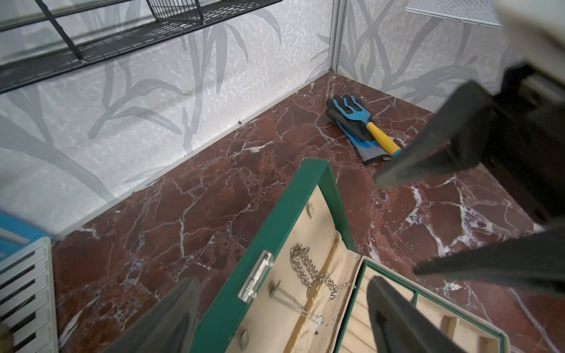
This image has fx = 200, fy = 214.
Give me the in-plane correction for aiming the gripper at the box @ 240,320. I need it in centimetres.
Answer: left 2.6 cm, then down 4.2 cm
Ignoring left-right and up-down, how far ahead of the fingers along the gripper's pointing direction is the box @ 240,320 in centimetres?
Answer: 0.9 cm
